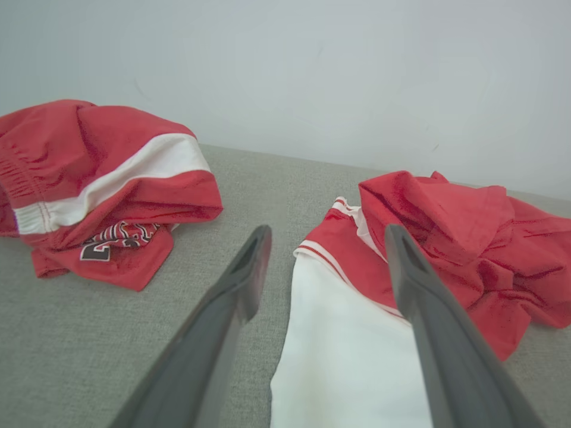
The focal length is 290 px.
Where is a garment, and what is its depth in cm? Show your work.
Pixel: (77, 177)
Edges: (71, 270), (94, 104)
Size in pixels = sqrt((94 - 71)^2 + (270 - 104)^2) = 168 px
Real size ≈ 11.8 cm
Distance from the camera = focal length * real size / size in pixels = 290 * 11.8 / 168 = 20.4 cm
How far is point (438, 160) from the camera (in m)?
0.613
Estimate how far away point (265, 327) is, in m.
0.202
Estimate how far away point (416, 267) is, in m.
0.091
